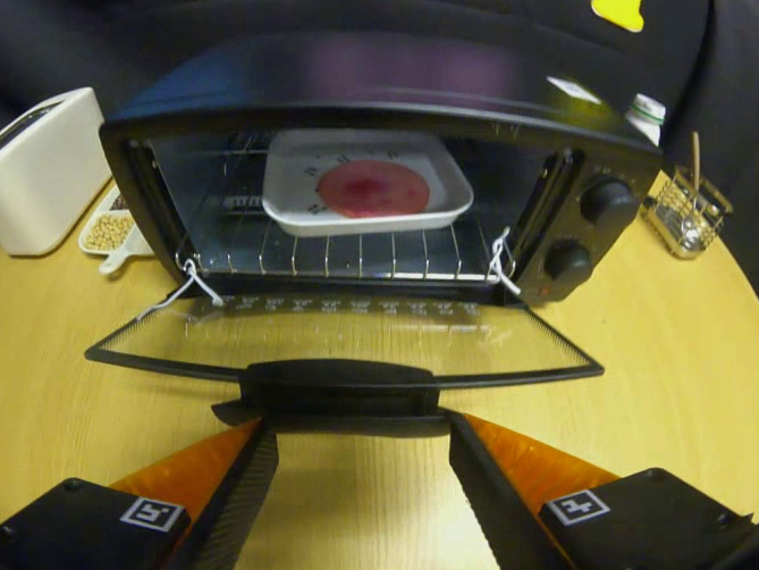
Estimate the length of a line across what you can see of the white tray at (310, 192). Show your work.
Real size ≈ 16.3 cm
Opposite edges: (263, 183), (469, 183)
Size in pixels = 469 - 263 = 206 px
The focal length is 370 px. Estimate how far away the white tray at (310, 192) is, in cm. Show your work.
Depth = focal length * real size / size in pixels = 370 * 16.3 / 206 = 29.3 cm
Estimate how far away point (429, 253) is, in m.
0.271
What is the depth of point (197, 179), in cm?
25.8
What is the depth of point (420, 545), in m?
0.174
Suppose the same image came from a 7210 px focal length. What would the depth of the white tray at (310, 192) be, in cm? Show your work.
Depth = focal length * real size / size in pixels = 7210 * 16.3 / 206 = 570.5 cm
